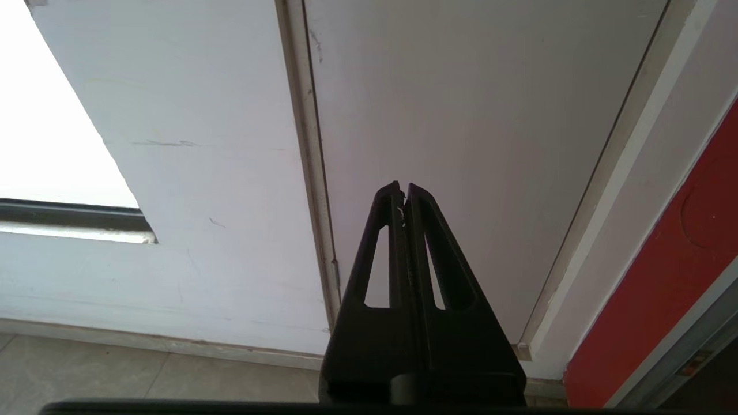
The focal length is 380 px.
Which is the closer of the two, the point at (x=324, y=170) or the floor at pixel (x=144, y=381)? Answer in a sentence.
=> From the camera's viewpoint, the closer of the point at (x=324, y=170) and the floor at pixel (x=144, y=381) is the point at (x=324, y=170).
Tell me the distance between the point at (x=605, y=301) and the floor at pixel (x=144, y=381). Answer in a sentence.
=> The point at (x=605, y=301) and the floor at pixel (x=144, y=381) sit about 1.358 meters from each other.
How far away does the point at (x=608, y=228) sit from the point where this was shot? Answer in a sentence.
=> The estimated depth of the point at (x=608, y=228) from the camera is 0.709 meters.
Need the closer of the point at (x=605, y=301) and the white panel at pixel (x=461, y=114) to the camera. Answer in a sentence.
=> The nearer to the camera, of the point at (x=605, y=301) and the white panel at pixel (x=461, y=114), is the white panel at pixel (x=461, y=114).
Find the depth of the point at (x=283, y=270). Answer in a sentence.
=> From the look of it, the point at (x=283, y=270) is 0.927 meters from the camera.
